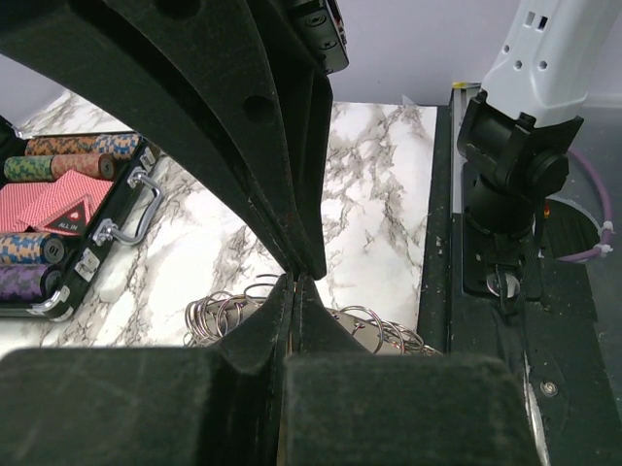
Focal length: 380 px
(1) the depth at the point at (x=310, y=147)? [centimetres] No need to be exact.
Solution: 15cm
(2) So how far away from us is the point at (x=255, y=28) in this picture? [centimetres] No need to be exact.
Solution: 8cm
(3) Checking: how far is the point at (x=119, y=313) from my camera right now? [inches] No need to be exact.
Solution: 15in
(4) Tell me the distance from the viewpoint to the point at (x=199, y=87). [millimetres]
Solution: 88mm
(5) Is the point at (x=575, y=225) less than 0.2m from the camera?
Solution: no
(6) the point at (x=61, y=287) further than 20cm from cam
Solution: yes
